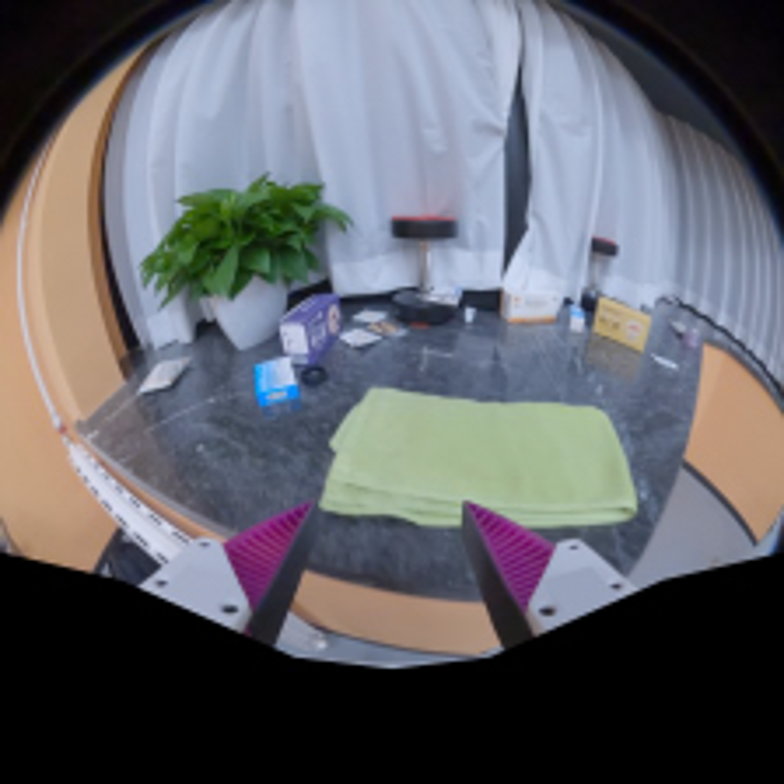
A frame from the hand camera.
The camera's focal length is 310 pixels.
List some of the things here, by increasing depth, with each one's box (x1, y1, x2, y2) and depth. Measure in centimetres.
green folded towel: [322, 388, 637, 528], 36.3 cm
potted green plant: [140, 175, 350, 350], 45.7 cm
tissue box: [256, 357, 301, 406], 51.5 cm
black round object: [301, 364, 329, 385], 55.0 cm
small white packet: [136, 357, 189, 396], 56.9 cm
purple box: [280, 294, 343, 364], 57.5 cm
black round object: [392, 217, 458, 242], 61.2 cm
yellow box: [592, 298, 651, 354], 63.6 cm
small white packet: [340, 329, 382, 346], 69.2 cm
black round object: [392, 290, 458, 326], 72.5 cm
black table lamp: [392, 217, 458, 326], 72.5 cm
small white packet: [420, 287, 462, 308], 72.6 cm
black round object: [592, 238, 620, 256], 73.8 cm
tissue box: [500, 290, 564, 322], 74.4 cm
black round object: [581, 290, 598, 315], 87.2 cm

